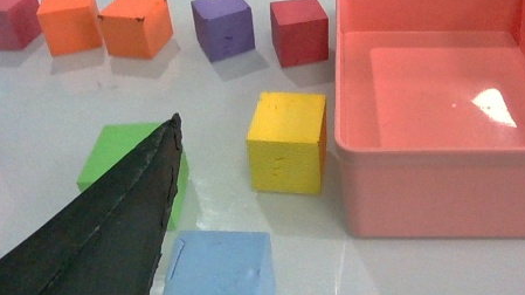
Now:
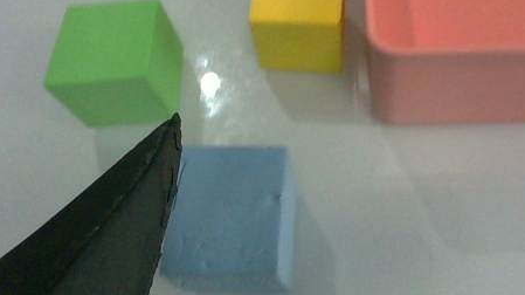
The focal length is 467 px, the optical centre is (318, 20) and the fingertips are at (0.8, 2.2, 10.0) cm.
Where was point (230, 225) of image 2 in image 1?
[217, 292]
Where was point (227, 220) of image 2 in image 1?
[215, 287]
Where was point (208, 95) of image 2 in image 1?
[206, 210]
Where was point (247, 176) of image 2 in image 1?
[234, 254]
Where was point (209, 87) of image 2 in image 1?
[207, 204]
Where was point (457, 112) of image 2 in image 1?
[417, 222]
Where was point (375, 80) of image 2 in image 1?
[345, 188]
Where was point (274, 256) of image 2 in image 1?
out of view
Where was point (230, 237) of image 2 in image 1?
out of view
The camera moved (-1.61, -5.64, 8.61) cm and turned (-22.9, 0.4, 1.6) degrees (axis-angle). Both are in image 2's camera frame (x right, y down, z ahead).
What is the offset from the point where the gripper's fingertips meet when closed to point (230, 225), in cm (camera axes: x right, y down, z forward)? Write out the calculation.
Match in image 1: (217, 292)
Lens distortion: small
Corrected for the turn = (217, 292) rotated by (22.9, -0.4, -1.6) degrees = (231, 82)
Shift in y = 82 - 225 = -143 px
Pixels from centre = 82 - 20 = 62 px
Depth = (focal length * move down - pixels from centre * move ahead) / shift = (467 * (-5.64) - 62 * 8.61) / (-143) = (-2633.88 - 533.82) / (-143) = -3167.7 / (-143) = 22.2 cm
Right of the camera = (x - centre x) * depth / focal length = (230 - 318) * 22.2 / 467 = -4.2 cm
Down from the camera = (y - centre y) * depth / focal length = (225 - 20) * 22.2 / 467 = 9.7 cm
Offset = (right, down, depth) - fingertips = (-4.2, 9.7, 22.2) - (0.8, 2.2, 10.0) = (-5.0, 7.5, 12.2) cm
Is that point where the fingertips would close? no
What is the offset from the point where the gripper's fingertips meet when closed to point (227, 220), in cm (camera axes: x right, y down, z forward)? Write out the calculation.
Match in image 1: (215, 287)
Lens distortion: small
Corrected for the turn = (215, 287) rotated by (22.9, -0.4, -1.6) degrees = (229, 79)
Shift in y = 79 - 220 = -141 px
Pixels from centre = 79 - 20 = 59 px
Depth = (focal length * move down - pixels from centre * move ahead) / shift = (467 * (-5.64) - 59 * 8.61) / (-141) = (-2633.88 - 507.99) / (-141) = -3141.87 / (-141) = 22.3 cm
Right of the camera = (x - centre x) * depth / focal length = (227 - 318) * 22.3 / 467 = -4.3 cm
Down from the camera = (y - centre y) * depth / focal length = (220 - 20) * 22.3 / 467 = 9.6 cm
Offset = (right, down, depth) - fingertips = (-4.3, 9.6, 22.3) - (0.8, 2.2, 10.0) = (-5.1, 7.4, 12.3) cm
Is that point where the fingertips would close? no
